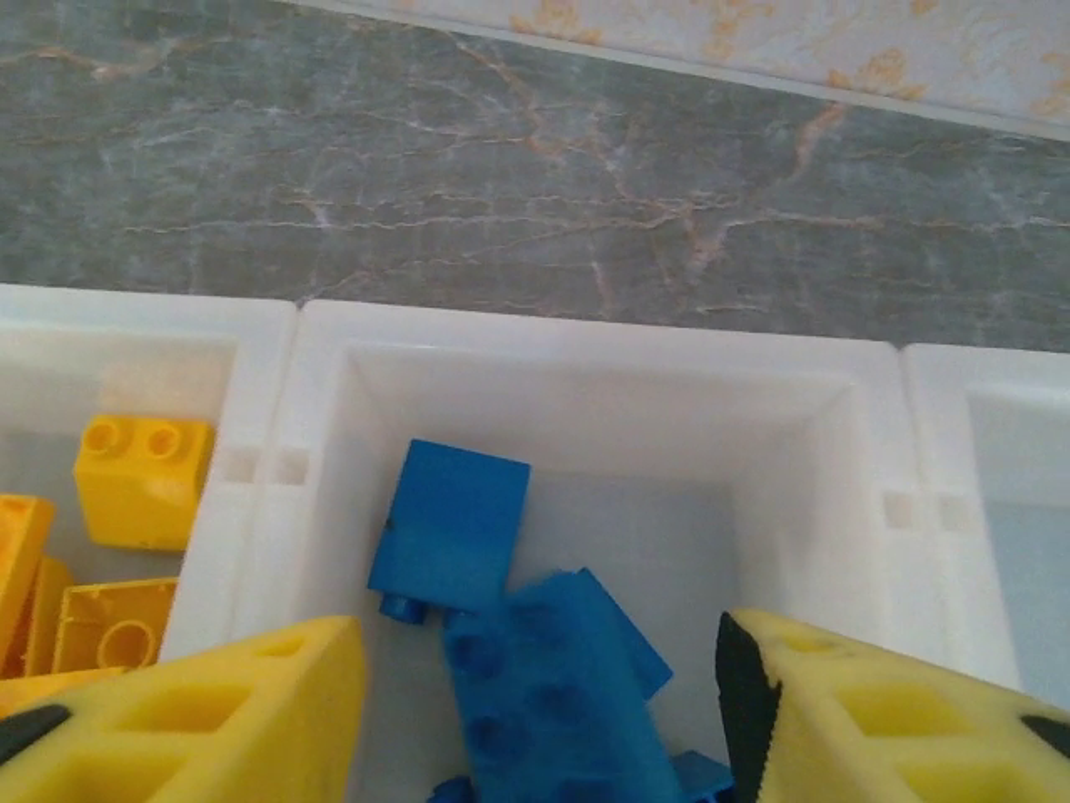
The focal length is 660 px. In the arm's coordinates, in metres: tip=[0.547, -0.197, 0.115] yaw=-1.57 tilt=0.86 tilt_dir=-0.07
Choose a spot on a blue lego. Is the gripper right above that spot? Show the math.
Blue lego: pixel (443, 552)
Going straight down, the gripper lands at: (520, 657)
Offset right in the image ≈ -0.017 m
Offset up in the image ≈ 0.024 m
Image right, in the arm's axes = (cos(yaw), sin(yaw)) = (cos(-1.57), sin(-1.57)) = (0.001, -1.000)
Image up, in the arm's axes = (-sin(yaw), cos(yaw)) = (1.000, 0.001)
Move = offset right × image right + offset up × image up = -0.017 × (0.001, -1.000) + 0.024 × (1.000, 0.001) = (0.024, 0.017) m
Target = tip + move = (0.547, -0.197) + (0.024, 0.017) = (0.571, -0.180) m
Distance to move = √(0.024² + 0.017²) = 0.029 m
Lined up (within 0.02 m)? 0.029 ≥ 0.02, so no
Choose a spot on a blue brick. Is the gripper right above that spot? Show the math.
Blue brick: pixel (652, 670)
Going straight down, the gripper lands at: (520, 657)
Offset right in the image ≈ 0.031 m
Offset up in the image ≈ -0.002 m
Image right, in the arm's axes = (cos(yaw), sin(yaw)) = (cos(-1.57), sin(-1.57)) = (0.001, -1.000)
Image up, in the arm's axes = (-sin(yaw), cos(yaw)) = (1.000, 0.001)
Move = offset right × image right + offset up × image up = 0.031 × (0.001, -1.000) + (-0.002) × (1.000, 0.001) = (-0.002, -0.031) m
Target = tip + move = (0.547, -0.197) + (-0.002, -0.031) = (0.545, -0.228) m
Distance to move = √((-0.002)² + (-0.031)²) = 0.031 m
Lined up (within 0.02 m)? 0.031 ≥ 0.02, so no
